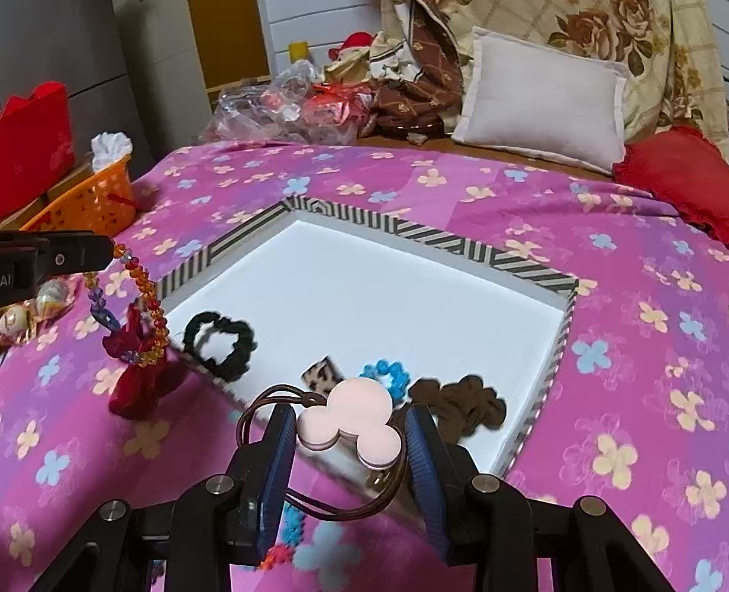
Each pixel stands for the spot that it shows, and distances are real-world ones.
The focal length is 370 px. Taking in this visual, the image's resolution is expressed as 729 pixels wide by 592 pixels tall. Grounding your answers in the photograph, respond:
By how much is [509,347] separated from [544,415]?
0.063 m

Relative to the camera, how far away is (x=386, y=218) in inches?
14.16

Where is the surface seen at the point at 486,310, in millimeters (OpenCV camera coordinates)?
(103, 11, 297)

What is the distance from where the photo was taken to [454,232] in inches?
15.42

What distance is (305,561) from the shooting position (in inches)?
6.24

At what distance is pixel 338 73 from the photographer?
2.931 ft

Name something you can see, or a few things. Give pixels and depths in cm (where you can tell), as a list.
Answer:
- black scrunchie [220, 343]: 28.8 cm
- brown scrunchie [460, 406]: 19.2 cm
- white tray [400, 281]: 33.4 cm
- blue bead bracelet [389, 373]
- pink mouse-head hair tie [350, 417]

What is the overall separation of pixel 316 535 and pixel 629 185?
0.754 m

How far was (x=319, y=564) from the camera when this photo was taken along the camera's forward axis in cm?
15.7

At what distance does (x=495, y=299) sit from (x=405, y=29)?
79.6 centimetres

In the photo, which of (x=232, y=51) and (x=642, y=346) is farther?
(x=232, y=51)

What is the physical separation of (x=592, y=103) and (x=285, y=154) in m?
0.713

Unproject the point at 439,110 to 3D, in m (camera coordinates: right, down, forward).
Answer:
(0.180, -0.437, 0.767)

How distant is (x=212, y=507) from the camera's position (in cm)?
6.2

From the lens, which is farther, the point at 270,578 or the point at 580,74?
the point at 580,74

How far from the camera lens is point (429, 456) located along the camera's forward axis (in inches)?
3.36

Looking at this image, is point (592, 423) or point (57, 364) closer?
point (592, 423)

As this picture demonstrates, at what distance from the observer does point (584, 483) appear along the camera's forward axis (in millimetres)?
175
